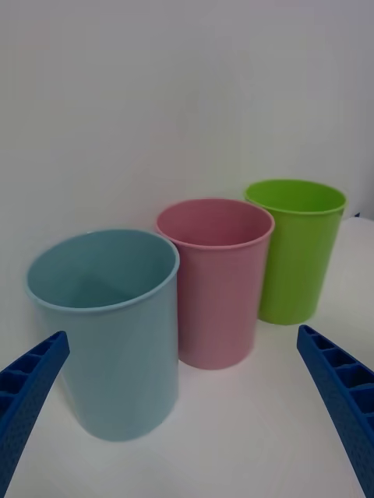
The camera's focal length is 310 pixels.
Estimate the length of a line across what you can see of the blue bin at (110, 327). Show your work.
Actual size ≈ 26.2 cm
Opposite edges: (100, 438), (103, 230)
Apparent size = √((103 − 100)² + (438 − 230)²) = 208 px
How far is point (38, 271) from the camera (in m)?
0.34
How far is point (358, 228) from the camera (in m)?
0.87
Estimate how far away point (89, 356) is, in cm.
29.5
